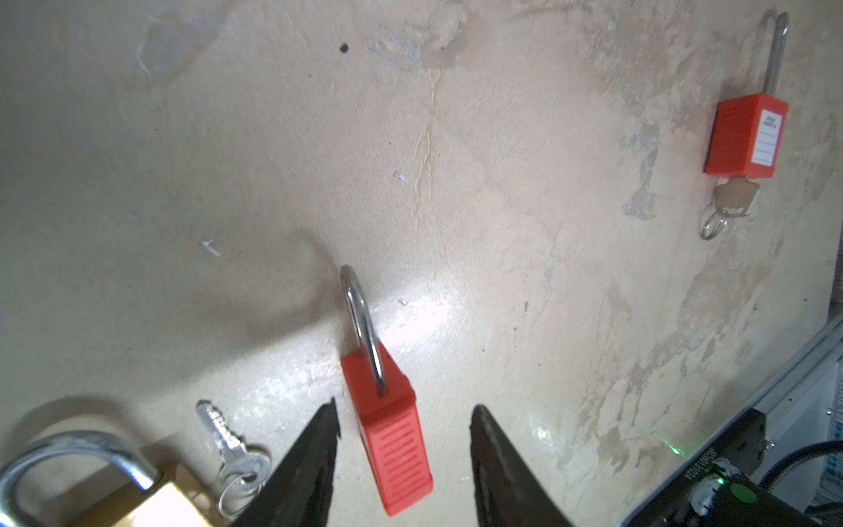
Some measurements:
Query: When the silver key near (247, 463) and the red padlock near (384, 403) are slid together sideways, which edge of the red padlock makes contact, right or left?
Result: Left.
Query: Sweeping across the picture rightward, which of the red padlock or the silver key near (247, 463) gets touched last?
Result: The red padlock.
